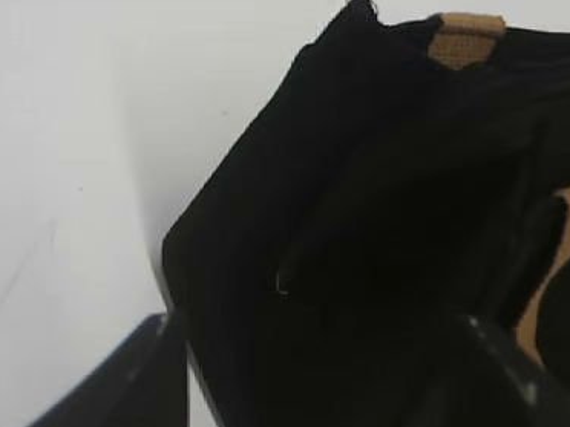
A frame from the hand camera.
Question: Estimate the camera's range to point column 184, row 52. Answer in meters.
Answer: 0.447 meters or so.

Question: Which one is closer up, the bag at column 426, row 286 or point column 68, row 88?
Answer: The bag at column 426, row 286 is nearer the lens.

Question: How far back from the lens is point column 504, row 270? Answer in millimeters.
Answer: Roughly 207 millimeters.

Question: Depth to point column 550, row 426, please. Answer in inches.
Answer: Its depth is about 3.4 inches.

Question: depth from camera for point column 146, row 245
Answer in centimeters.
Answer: I'd estimate 34.9 centimeters.

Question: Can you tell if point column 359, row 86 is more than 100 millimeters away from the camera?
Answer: yes

